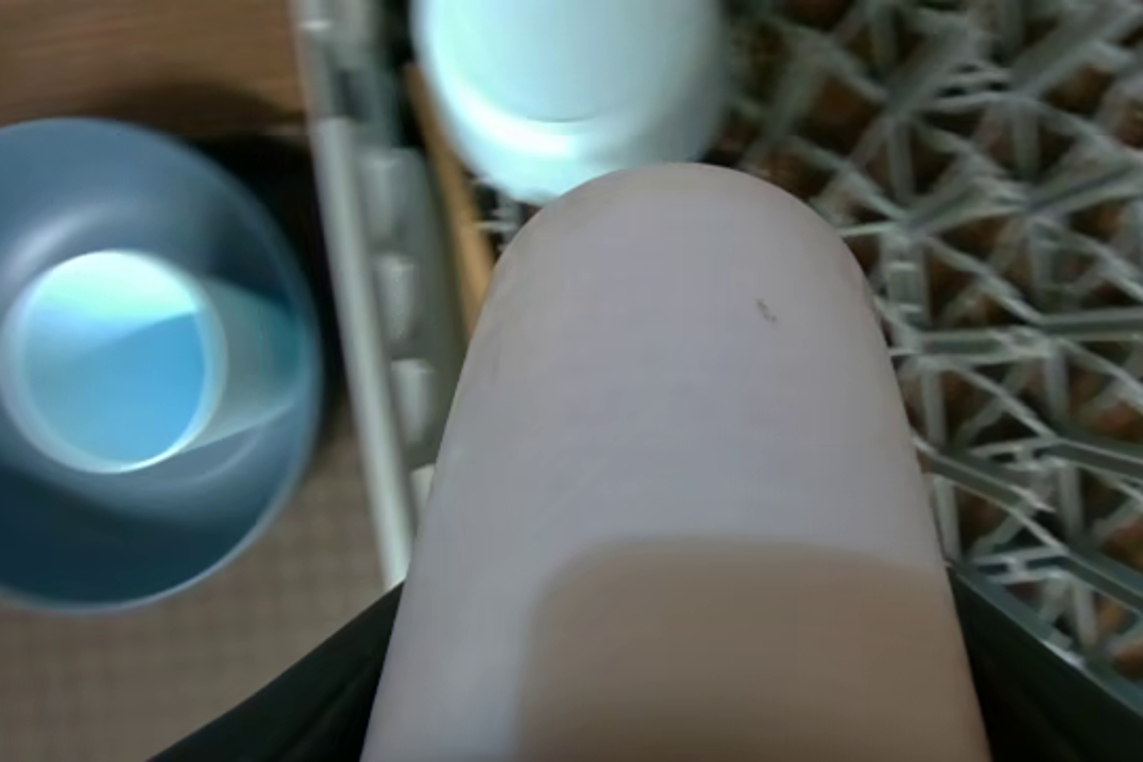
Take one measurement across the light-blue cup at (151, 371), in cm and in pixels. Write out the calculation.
Real size ≈ 7.4 cm
Edges: (107, 252), (182, 452)
Size in the image = √((182 − 107)² + (452 − 252)²) = 214 px
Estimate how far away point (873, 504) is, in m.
0.074
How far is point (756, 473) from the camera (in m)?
0.070
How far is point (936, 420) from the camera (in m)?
0.304
